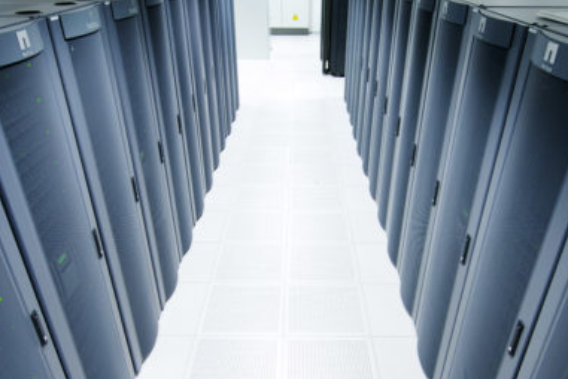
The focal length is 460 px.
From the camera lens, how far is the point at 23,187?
1510mm

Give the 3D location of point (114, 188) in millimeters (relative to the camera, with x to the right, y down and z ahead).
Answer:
(-811, 18, 2276)

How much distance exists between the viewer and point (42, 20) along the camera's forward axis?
5.75ft

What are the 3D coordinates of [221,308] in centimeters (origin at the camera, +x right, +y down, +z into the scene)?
(-42, 83, 308)

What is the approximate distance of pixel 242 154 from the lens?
5619mm

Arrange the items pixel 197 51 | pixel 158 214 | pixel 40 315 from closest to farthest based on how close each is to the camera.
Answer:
pixel 40 315 < pixel 158 214 < pixel 197 51

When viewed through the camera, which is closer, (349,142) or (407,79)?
(407,79)

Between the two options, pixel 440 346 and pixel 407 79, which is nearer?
pixel 440 346

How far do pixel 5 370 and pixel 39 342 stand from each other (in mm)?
196

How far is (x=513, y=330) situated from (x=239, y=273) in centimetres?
230

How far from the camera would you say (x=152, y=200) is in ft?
9.54

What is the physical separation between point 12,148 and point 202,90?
3.11 m

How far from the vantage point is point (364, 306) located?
3.06 meters

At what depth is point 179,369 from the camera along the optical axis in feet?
8.45

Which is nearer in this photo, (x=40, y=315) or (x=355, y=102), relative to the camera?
(x=40, y=315)

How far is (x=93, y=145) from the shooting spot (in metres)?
2.07

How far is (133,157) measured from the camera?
100 inches

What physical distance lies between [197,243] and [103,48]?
195 cm

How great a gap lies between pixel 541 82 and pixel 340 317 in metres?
1.99

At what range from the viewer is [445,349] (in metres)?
2.15

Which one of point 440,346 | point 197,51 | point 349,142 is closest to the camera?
point 440,346

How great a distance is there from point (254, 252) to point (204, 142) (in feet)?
4.84

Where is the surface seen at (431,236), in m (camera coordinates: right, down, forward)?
(0.81, 0.27, 2.46)
